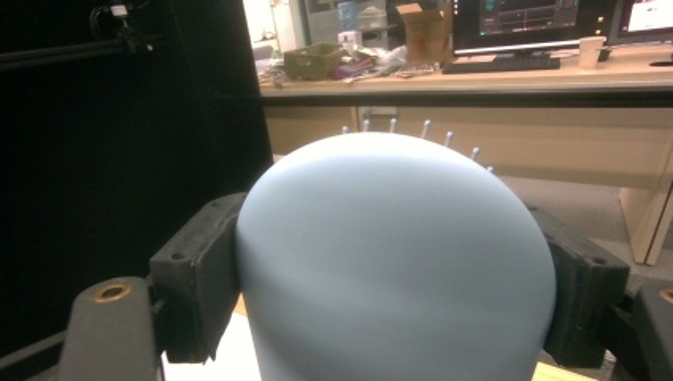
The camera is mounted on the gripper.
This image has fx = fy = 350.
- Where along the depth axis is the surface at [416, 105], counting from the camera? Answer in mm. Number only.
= 1018
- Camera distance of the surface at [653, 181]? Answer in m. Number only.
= 1.254
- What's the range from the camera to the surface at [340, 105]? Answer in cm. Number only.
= 113.7
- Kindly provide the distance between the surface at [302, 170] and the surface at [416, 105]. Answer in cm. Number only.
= 100.4
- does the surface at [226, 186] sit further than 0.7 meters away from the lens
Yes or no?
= yes
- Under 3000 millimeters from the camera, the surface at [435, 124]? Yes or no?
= yes
